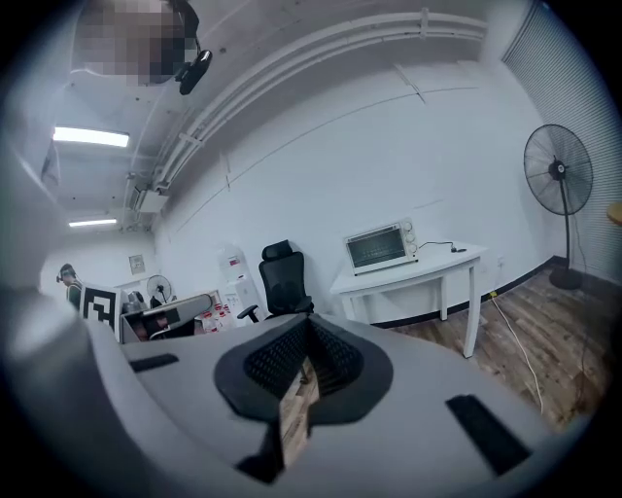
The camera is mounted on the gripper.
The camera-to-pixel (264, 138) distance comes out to 4.9 feet.
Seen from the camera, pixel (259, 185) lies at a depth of 5.2 feet.
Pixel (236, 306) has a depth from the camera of 5.2 feet.
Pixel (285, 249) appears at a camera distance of 4.8 feet.
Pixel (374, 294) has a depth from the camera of 4.2 feet.
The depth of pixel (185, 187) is 7.5 feet.
